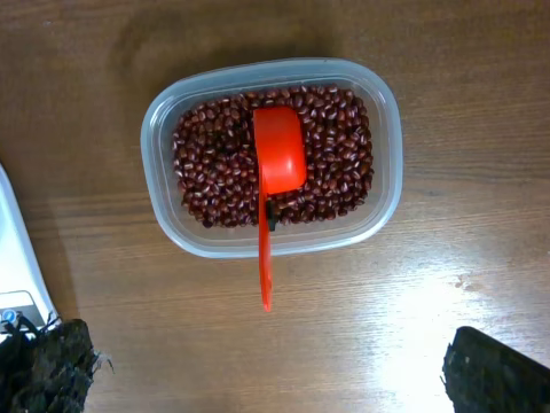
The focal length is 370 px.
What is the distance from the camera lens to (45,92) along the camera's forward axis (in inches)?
11.64

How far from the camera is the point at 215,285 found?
1.096 ft

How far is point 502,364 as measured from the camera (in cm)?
7.5

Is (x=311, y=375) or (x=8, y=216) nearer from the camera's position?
(x=8, y=216)

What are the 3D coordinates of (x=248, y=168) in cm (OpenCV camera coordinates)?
(-1.8, -2.6, 25.5)

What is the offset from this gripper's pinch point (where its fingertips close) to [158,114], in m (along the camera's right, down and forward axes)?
(-0.070, -0.091, 0.130)

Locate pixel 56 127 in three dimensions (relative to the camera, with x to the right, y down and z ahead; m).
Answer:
(-0.179, -0.064, 0.303)

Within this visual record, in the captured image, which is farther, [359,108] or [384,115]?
[359,108]

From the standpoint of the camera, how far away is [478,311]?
0.334 metres

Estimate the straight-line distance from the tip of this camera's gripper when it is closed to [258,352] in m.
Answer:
0.276

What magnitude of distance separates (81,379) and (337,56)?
0.266 m

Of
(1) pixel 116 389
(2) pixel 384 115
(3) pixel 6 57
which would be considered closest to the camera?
(2) pixel 384 115

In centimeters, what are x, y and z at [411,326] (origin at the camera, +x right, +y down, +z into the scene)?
(12.5, 10.9, 33.9)

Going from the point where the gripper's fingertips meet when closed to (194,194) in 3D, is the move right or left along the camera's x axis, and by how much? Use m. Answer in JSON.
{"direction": "left", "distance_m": 0.055}

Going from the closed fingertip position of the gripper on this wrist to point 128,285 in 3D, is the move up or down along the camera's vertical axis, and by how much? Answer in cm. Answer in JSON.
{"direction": "down", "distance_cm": 3.6}

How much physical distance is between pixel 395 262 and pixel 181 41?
0.252 meters

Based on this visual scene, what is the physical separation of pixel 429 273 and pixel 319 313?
4.07 inches

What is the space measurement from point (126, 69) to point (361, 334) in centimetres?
30.3

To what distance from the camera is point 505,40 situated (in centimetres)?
27.8

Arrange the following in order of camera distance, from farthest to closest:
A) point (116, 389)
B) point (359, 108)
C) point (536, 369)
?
point (116, 389) → point (359, 108) → point (536, 369)

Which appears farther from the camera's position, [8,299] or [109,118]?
[8,299]

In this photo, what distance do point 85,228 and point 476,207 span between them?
33.5 cm

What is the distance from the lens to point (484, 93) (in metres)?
0.287

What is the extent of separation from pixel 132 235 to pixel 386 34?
0.865ft

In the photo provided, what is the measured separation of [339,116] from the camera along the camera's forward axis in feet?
0.806

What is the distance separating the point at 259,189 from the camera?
239mm

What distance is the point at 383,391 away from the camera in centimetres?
35.8
